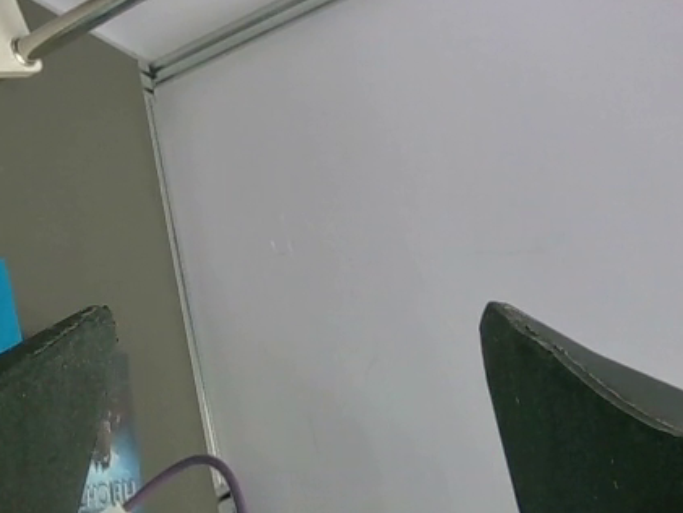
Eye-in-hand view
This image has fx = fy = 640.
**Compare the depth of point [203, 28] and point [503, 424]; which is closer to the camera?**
Point [503, 424]

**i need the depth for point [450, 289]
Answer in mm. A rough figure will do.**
818 mm

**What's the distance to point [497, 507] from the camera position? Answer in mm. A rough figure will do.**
779 mm

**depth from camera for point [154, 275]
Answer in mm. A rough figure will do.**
810 mm

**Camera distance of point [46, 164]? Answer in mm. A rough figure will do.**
679 mm

